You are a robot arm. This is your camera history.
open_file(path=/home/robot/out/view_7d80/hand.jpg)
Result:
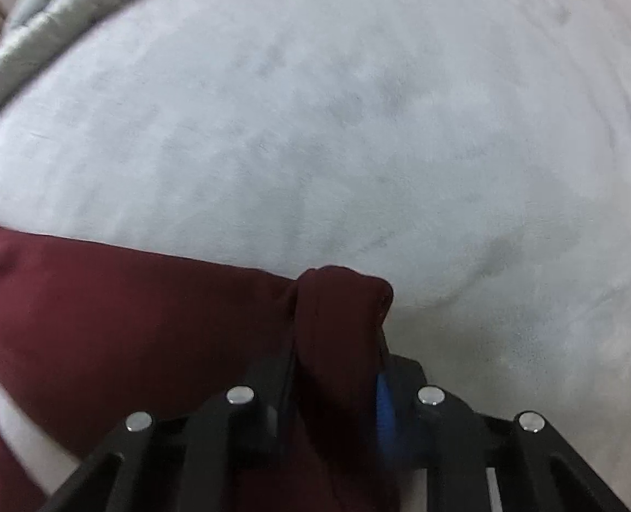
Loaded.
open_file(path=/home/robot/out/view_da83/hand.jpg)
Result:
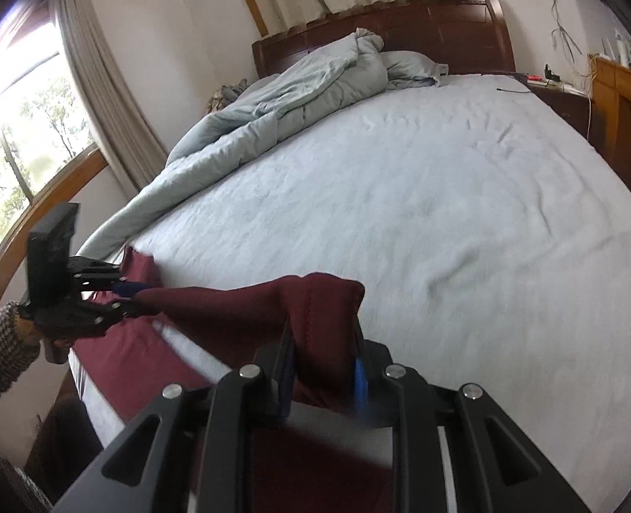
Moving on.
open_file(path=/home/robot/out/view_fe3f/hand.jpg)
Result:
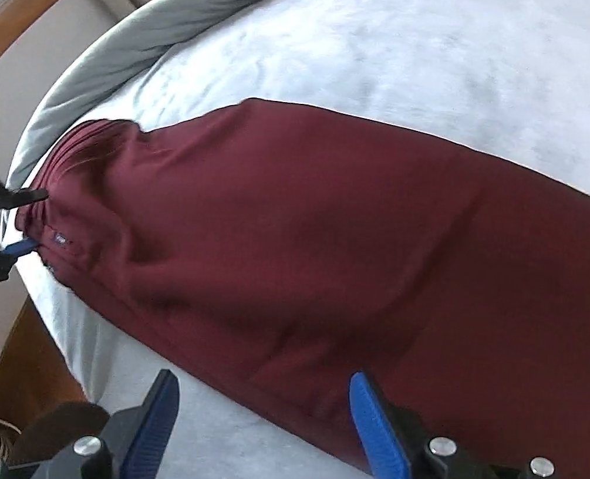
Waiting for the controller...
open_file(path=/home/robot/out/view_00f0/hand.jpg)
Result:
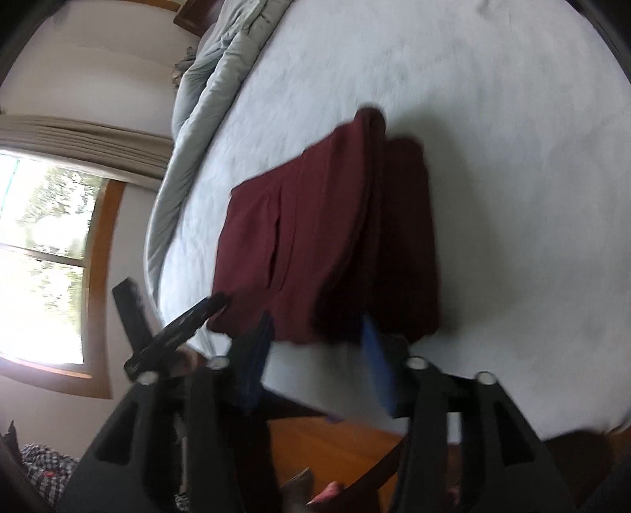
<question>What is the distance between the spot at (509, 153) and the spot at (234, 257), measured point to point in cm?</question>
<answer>29.9 centimetres</answer>
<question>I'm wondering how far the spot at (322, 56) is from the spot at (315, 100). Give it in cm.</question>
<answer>14.3 centimetres</answer>
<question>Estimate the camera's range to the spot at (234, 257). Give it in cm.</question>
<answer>28.2 centimetres</answer>
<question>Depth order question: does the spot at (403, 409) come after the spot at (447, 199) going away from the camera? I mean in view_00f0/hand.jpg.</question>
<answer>no</answer>
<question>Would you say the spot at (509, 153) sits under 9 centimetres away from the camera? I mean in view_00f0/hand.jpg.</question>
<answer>no</answer>
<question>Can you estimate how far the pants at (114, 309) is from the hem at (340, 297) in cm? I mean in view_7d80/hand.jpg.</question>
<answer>13.9 centimetres</answer>
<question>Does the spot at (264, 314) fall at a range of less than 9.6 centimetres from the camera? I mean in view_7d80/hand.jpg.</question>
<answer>no</answer>
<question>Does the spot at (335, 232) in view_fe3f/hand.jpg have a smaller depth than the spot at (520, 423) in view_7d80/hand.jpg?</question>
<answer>no</answer>
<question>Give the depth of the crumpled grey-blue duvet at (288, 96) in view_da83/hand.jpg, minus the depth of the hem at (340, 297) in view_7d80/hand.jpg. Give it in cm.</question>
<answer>80.6 centimetres</answer>
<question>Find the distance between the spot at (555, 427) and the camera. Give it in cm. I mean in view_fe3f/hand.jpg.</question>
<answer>10.7 centimetres</answer>
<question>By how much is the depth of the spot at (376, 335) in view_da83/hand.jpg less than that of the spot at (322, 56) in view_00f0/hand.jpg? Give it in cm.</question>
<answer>10.2 centimetres</answer>
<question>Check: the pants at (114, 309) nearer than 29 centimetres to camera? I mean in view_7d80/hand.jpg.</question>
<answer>yes</answer>
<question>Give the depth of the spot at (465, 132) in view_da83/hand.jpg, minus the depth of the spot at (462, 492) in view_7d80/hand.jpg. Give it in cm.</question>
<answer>46.5 centimetres</answer>
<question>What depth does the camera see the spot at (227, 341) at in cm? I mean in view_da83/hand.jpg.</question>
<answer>15.0 centimetres</answer>
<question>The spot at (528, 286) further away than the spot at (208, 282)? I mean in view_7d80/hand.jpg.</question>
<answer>no</answer>
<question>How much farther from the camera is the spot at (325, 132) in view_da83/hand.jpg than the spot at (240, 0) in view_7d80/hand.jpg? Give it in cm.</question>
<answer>50.6 centimetres</answer>
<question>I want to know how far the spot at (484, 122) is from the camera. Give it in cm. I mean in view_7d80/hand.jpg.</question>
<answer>18.0 centimetres</answer>
